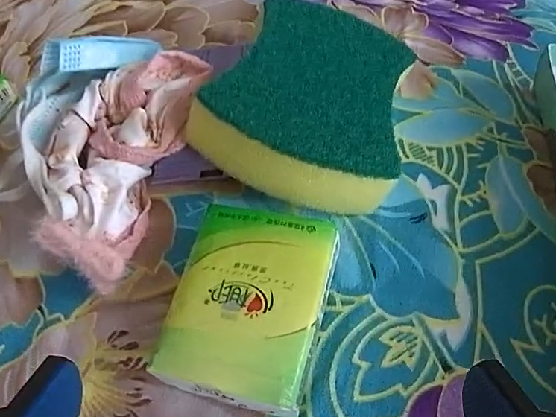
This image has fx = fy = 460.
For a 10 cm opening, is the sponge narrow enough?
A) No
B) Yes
B) Yes
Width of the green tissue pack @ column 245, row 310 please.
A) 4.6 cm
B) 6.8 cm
A) 4.6 cm
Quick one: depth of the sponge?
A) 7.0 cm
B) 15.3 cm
B) 15.3 cm
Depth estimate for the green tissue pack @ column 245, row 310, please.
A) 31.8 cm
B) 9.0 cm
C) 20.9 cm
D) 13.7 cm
D) 13.7 cm
